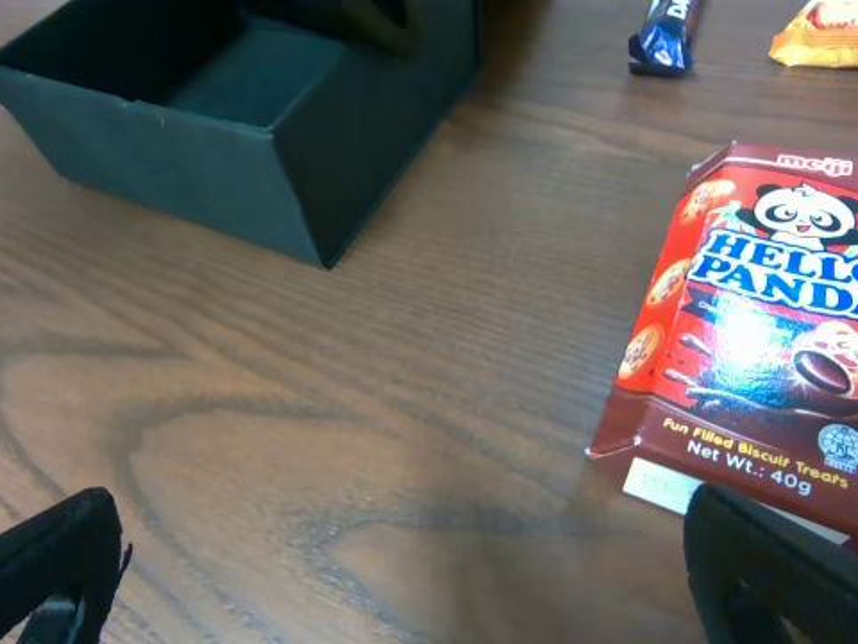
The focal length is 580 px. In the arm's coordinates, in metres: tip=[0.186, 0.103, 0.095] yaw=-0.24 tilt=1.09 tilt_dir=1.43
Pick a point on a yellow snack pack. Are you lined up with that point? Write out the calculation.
Yellow snack pack: at (846, 33)
Spot straight below the gripper: (455, 638)
Gap right in the picture ~ 0.211 m
Gap up in the picture ~ 0.258 m
Picture right, in the arm's axes = (cos(yaw), sin(yaw)) = (cos(-0.24), sin(-0.24)) = (0.971, -0.238)
Picture up, in the arm's axes = (-sin(yaw), cos(yaw)) = (0.238, 0.971)
Move = gap right * picture right + gap up * picture up = 0.211 * (0.971, -0.238) + 0.258 * (0.238, 0.971) = (0.266, 0.200) m
New position = tip + move = (0.186, 0.103) + (0.266, 0.200) = (0.452, 0.303) m
Distance to move = sqrt(0.266**2 + 0.200**2) = 0.333 m
Lined up (within 0.02 m)? 0.333 >= 0.02, so no
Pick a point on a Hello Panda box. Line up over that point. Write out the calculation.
Hello Panda box: at (753, 403)
Spot straight below the gripper: (455, 638)
Gap right in the picture ~ 0.092 m
Gap up in the picture ~ 0.052 m
Picture right, in the arm's axes = (cos(yaw), sin(yaw)) = (cos(-0.24), sin(-0.24)) = (0.971, -0.238)
Picture up, in the arm's axes = (-sin(yaw), cos(yaw)) = (0.238, 0.971)
Move = gap right * picture right + gap up * picture up = 0.092 * (0.971, -0.238) + 0.052 * (0.238, 0.971) = (0.102, 0.029) m
New position = tip + move = (0.186, 0.103) + (0.102, 0.029) = (0.288, 0.132) m
Distance to move = sqrt(0.102**2 + 0.029**2) = 0.106 m
Lined up to begin with (within 0.02 m)? 0.106 >= 0.02, so no
